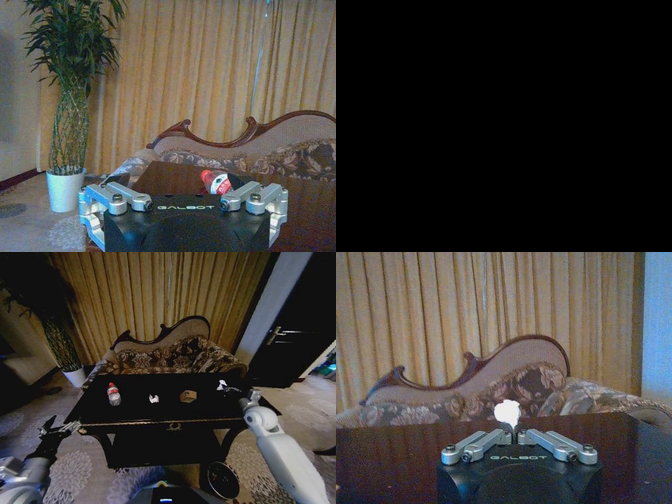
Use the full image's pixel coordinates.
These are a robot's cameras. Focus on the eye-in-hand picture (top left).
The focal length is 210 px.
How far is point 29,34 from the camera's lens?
7.071 ft

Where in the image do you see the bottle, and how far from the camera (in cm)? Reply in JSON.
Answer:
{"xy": [216, 181], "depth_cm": 44.3}

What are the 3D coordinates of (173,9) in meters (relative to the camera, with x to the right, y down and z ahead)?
(0.048, -1.305, 2.246)

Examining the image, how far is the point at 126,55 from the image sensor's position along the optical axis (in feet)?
7.67

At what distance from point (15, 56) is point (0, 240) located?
67.16 inches

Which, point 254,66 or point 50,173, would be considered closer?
point 50,173

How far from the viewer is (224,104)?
7.522ft

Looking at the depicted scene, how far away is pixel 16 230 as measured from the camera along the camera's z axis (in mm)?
1494

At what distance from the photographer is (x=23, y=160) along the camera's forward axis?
2.33 m

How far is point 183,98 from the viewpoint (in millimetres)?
2329

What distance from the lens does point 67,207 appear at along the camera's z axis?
1772 millimetres

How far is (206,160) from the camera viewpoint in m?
1.61

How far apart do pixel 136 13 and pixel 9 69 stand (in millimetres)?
1436

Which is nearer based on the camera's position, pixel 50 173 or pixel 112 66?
pixel 50 173

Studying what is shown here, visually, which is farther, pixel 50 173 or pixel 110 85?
pixel 110 85

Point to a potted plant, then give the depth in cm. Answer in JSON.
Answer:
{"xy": [69, 105], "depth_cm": 174.5}

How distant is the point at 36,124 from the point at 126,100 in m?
1.14

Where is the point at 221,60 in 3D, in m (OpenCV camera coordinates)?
(0.575, -0.750, 2.248)

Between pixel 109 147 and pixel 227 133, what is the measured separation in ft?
4.55
